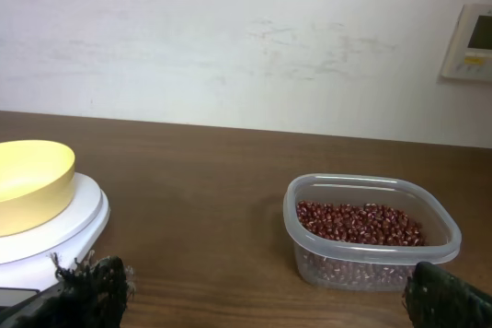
Q1. If the scale @ (17, 267) were pushed a little toward the left edge of the frame, would it get farther from the centre?
A1. yes

Q2. If the pale yellow bowl @ (27, 167) were knocked straight sideways toward the farther of the photo's left and right edges, which edge would it head for, right or left?
A2. right

